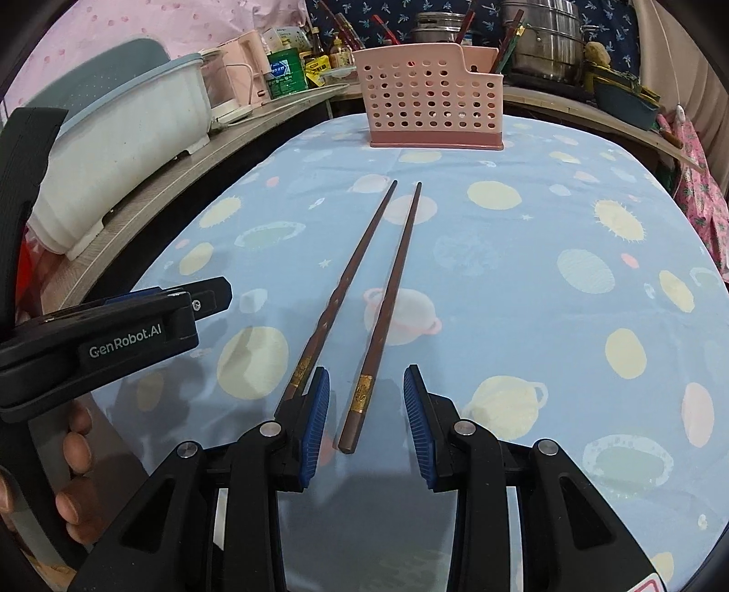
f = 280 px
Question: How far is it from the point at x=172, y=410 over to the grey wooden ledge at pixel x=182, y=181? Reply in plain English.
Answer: The vector from the point at x=172, y=410 to the grey wooden ledge at pixel x=182, y=181 has a length of 29.4 cm.

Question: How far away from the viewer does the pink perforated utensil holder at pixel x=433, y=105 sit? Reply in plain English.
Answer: The camera sees the pink perforated utensil holder at pixel x=433, y=105 at a depth of 28.1 cm.

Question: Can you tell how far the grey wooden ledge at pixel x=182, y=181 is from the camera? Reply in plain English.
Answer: The camera is separated from the grey wooden ledge at pixel x=182, y=181 by 28.7 cm.

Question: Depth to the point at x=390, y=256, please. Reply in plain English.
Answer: The camera's distance to the point at x=390, y=256 comes out to 19.8 cm.

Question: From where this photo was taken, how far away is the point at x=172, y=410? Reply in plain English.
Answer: The camera sees the point at x=172, y=410 at a depth of 14.6 cm.

